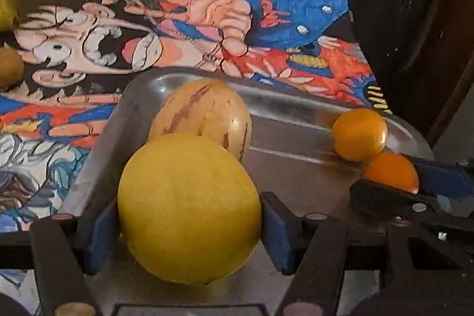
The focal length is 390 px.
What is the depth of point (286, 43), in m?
0.34
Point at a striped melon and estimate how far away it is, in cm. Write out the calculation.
Position in the image: (200, 117)
Edges: (162, 105), (251, 125)
Apparent span = √((251 - 162)² + (125 - 105)²) = 91 px
Physical span ≈ 4.4 cm
Depth = focal length · physical span / apparent span = 390 · 4.4 / 91 = 18.9 cm
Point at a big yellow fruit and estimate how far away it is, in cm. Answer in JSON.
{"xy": [189, 209], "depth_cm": 12.2}
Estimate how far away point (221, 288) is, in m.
0.15
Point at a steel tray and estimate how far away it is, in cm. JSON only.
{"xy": [291, 156], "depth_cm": 22.6}
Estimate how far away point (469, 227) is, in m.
0.12
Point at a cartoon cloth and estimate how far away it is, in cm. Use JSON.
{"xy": [92, 36], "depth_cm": 30.2}
